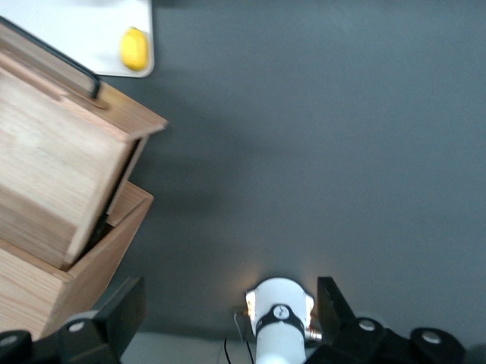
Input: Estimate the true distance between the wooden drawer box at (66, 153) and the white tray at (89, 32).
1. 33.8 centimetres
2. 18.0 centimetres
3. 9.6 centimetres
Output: 1
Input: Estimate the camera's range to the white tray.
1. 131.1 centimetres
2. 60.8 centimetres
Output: 2
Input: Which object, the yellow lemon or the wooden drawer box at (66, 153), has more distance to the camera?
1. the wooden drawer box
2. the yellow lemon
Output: 2
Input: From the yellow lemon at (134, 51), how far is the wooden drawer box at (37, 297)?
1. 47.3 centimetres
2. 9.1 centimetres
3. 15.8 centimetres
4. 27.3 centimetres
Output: 1
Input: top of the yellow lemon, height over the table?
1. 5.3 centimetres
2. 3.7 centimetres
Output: 2
